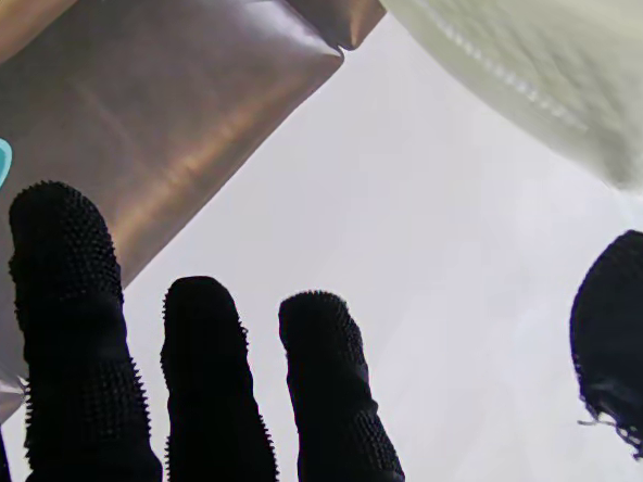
What is the distance between the camera and point (316, 28)?
A: 21.6 inches
B: 12.0 inches
C: 38.9 inches
Answer: A
How far away does point (193, 156) sit from the point where this was shot?
A: 20.1 inches
B: 42.8 inches
C: 91.3 inches
Answer: A
Not the pixel distance, the real one: how far is point (4, 301) from point (193, 156)?
A: 12.7 inches
B: 7.8 inches
Answer: B
Is distance camera to point (66, 116) smaller than 13 inches?
A: No
B: Yes
Answer: A
Depth-wise, point (367, 21) or point (4, 301): which comes first?
A: point (4, 301)
B: point (367, 21)
Answer: A
